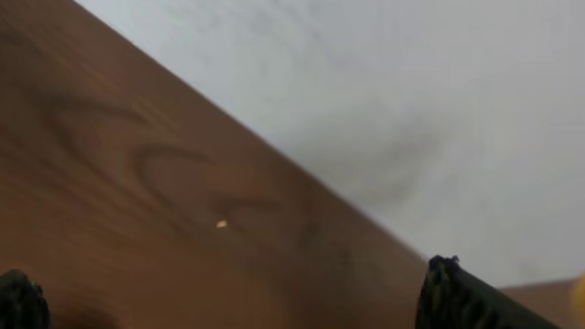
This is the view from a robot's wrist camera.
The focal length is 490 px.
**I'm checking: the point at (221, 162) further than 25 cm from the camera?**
Yep

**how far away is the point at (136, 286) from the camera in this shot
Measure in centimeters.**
37.5 cm

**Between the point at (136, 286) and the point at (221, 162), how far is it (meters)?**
0.163 m

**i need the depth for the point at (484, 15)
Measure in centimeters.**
40.0 cm

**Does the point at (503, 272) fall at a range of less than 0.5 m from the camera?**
Nope

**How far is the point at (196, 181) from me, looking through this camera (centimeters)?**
46.0 cm

